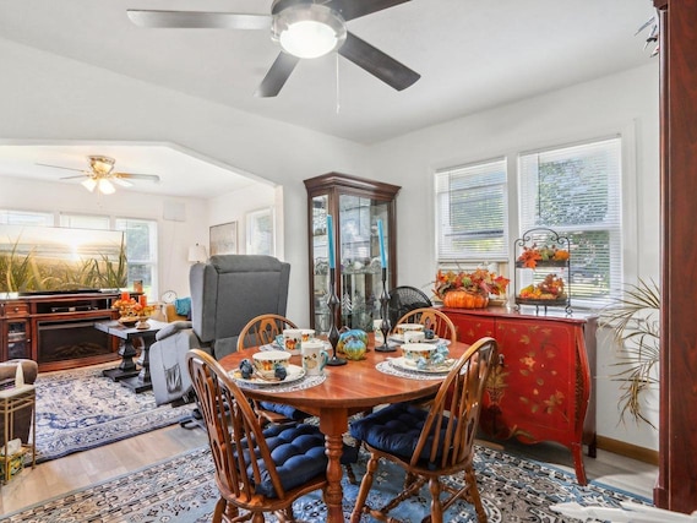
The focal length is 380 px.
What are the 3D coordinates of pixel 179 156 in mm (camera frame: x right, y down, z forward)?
(-1965, -1220, 4335)

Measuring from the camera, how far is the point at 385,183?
391 centimetres

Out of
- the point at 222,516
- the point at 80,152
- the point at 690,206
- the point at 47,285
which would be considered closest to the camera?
the point at 690,206

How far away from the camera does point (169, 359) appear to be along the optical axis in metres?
2.79

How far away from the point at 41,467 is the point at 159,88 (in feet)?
8.64

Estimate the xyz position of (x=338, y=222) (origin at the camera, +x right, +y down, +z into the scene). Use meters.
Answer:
(-0.09, -0.35, 3.38)

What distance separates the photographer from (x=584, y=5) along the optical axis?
1.94 metres

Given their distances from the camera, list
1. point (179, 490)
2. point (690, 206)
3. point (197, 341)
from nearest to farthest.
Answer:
point (690, 206)
point (179, 490)
point (197, 341)

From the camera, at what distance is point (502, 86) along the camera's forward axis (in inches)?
111

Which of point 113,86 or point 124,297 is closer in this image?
point 113,86

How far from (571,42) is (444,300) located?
1819 millimetres

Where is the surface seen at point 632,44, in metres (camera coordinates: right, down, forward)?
(1.67, -1.28, 2.32)

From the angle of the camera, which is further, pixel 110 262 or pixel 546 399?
pixel 110 262

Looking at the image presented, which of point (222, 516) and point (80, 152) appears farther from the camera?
point (80, 152)

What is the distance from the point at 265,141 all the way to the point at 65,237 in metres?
3.83

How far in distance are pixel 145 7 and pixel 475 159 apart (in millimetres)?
2620

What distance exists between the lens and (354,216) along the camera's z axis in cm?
361

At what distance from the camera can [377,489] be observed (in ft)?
6.88

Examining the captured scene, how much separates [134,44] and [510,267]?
3041 mm

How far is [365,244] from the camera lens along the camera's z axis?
12.4ft

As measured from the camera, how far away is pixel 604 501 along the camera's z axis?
6.77 ft

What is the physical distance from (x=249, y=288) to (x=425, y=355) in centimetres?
161

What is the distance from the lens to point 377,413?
188cm
